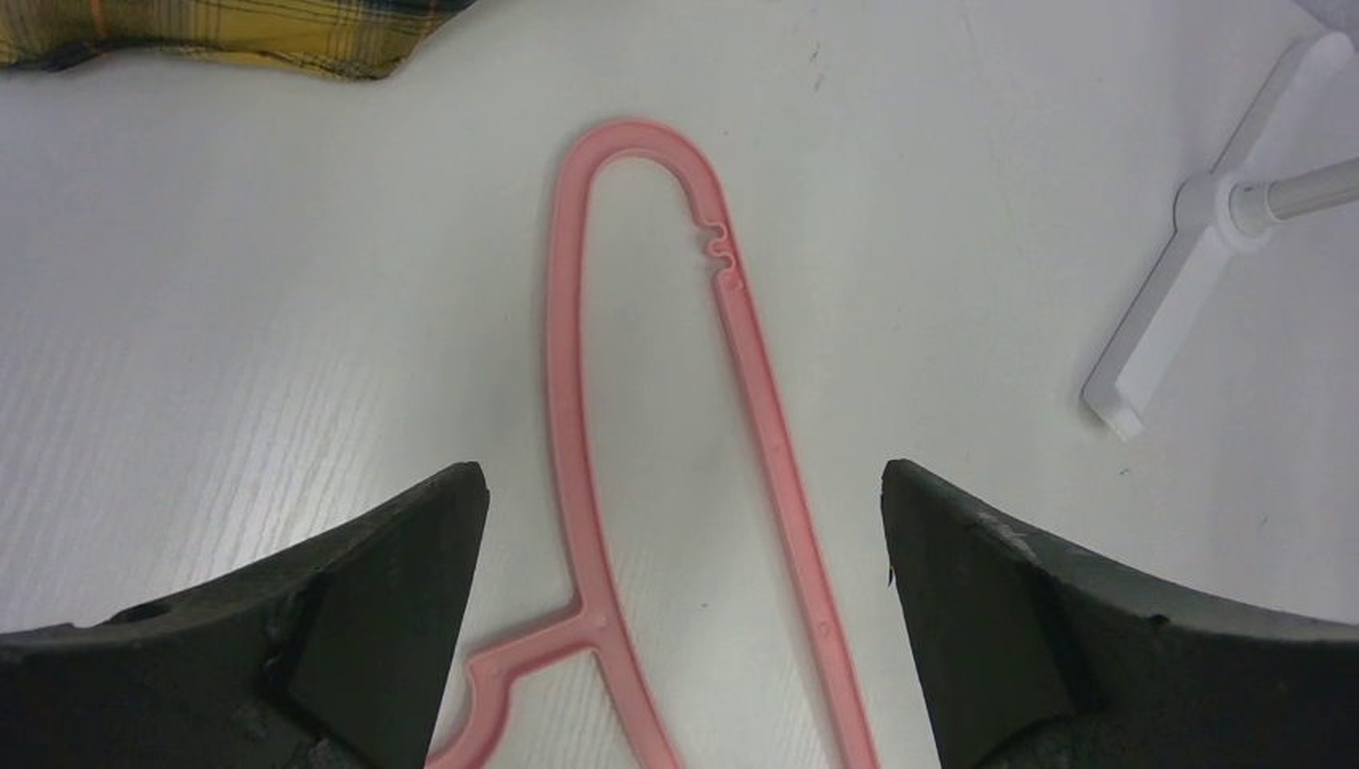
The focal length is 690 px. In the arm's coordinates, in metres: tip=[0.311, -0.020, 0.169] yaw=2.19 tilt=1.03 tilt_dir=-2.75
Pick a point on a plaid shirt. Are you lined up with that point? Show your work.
Plaid shirt: pixel (342, 39)
Spot straight below the gripper: (557, 467)
Offset right in the image ≈ -0.088 m
Offset up in the image ≈ 0.162 m
Image right, in the arm's axes = (cos(yaw), sin(yaw)) = (cos(2.19), sin(2.19)) = (-0.580, 0.814)
Image up, in the arm's axes = (-sin(yaw), cos(yaw)) = (-0.814, -0.580)
Move = offset right * image right + offset up * image up = -0.088 * (-0.580, 0.814) + 0.162 * (-0.814, -0.580) = (-0.081, -0.166) m
Target = tip + move = (0.311, -0.020) + (-0.081, -0.166) = (0.230, -0.186) m
Distance to move = sqrt((-0.081)^2 + (-0.166)^2) = 0.185 m
Lined up (within 0.02 m)? 0.185 >= 0.02, so no
